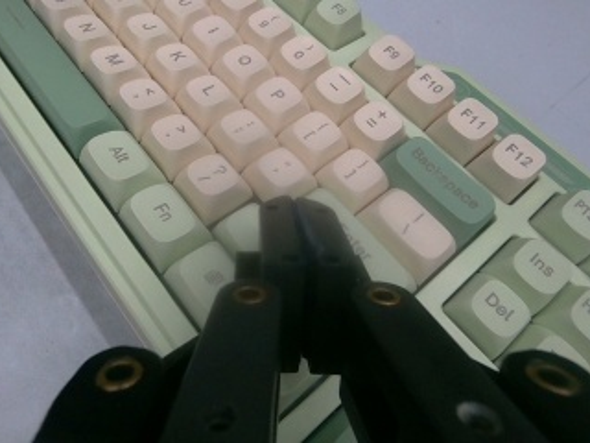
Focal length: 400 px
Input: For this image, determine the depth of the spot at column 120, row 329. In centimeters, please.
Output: It's about 11.6 cm away.
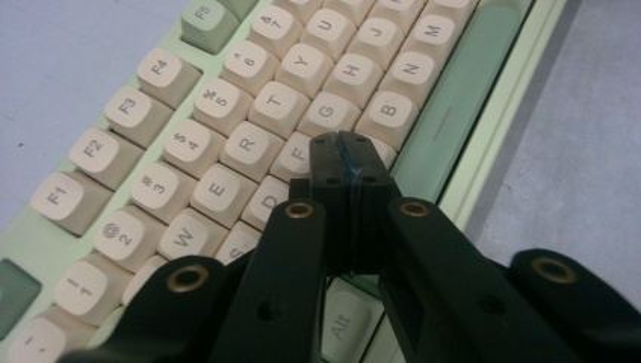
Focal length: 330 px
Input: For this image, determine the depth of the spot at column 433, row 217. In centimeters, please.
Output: It's about 7.4 cm away.
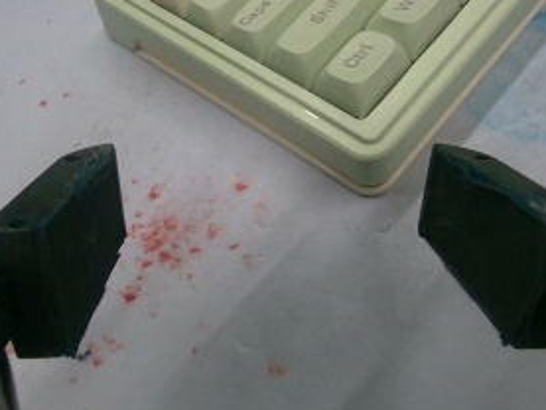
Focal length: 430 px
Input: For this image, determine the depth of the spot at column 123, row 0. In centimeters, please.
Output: It's about 15.7 cm away.
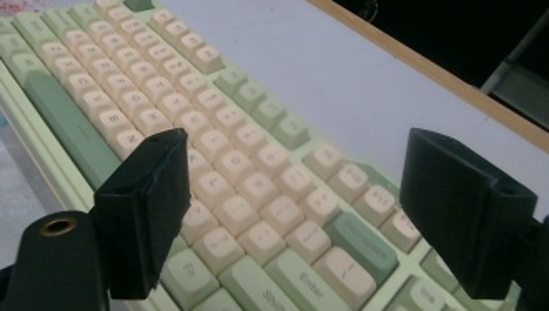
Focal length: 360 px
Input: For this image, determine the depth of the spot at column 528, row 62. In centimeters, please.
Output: It's about 140.0 cm away.
